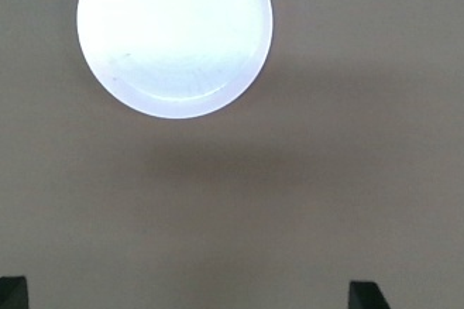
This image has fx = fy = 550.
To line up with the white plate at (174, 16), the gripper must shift left.
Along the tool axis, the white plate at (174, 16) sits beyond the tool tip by 0.38 meters.
